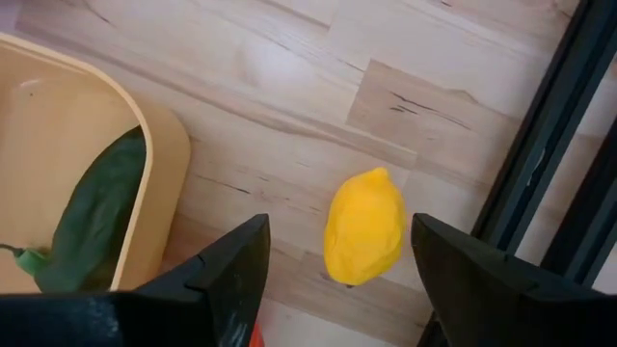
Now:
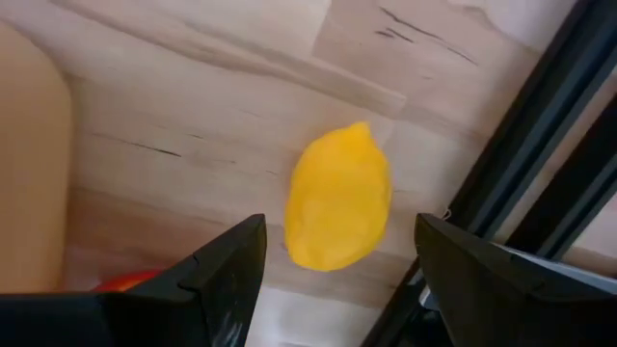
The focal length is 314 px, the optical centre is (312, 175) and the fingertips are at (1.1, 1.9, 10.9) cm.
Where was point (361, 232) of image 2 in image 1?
[381, 249]
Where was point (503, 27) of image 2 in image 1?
[486, 103]
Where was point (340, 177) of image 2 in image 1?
[365, 202]
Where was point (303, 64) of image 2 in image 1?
[340, 129]
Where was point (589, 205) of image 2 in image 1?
[598, 244]
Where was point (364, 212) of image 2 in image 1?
[384, 231]
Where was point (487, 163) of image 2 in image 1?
[491, 205]
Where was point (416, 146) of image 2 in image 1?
[431, 191]
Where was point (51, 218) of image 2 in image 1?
[160, 234]
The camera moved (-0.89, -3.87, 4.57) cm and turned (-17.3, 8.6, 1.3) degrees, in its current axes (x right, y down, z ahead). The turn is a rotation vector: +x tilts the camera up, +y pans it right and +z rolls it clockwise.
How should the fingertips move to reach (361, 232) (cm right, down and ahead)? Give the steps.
Match in image 1: (381, 249)
Lens distortion: small
With the camera's turn undone = (381, 249) rotated by (17.3, -8.6, -1.3) degrees = (332, 151)
Disparity in y = 151 - 232 = -81 px
Pixels from centre = 151 - 175 = -24 px
Depth = (focal length * move down - pixels from centre * move ahead) / disparity = (314 * (-3.87) - (-24) * 4.57) / (-81) = (-1215.18 - (-109.68)) / (-81) = -1105.5 / (-81) = 13.6 cm
Right of the camera = (x - centre x) * depth / focal length = (361 - 312) * 13.6 / 314 = 2.1 cm
Down from the camera = (y - centre y) * depth / focal length = (232 - 175) * 13.6 / 314 = 2.5 cm
From the fingertips = (right, down, depth) - fingertips = (2.1, 2.5, 13.6) - (1.1, 1.9, 10.9) = (1.0, 0.6, 2.7) cm
Would the fingertips close on that exact spot? no
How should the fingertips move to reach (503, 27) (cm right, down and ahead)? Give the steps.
Match in image 1: (486, 103)
Lens distortion: small
With the camera's turn undone = (486, 103) rotated by (17.3, -8.6, -1.3) degrees = (443, -2)
Disparity in x = 443 - 503 = -60 px
Pixels from centre = 443 - 312 = 131 px
Depth = (focal length * move right - pixels from centre * move ahead) / disparity = (314 * (-0.89) - 131 * 4.57) / (-60) = (-279.46 - 598.67) / (-60) = -878.13 / (-60) = 14.6 cm
Right of the camera ~ 9.0 cm
Down from the camera ~ -7.0 cm
From the fingertips = (right, down, depth) - fingertips = (9.0, -7.0, 14.6) - (1.1, 1.9, 10.9) = (7.9, -8.9, 3.7) cm
Would the fingertips close on that exact spot? no
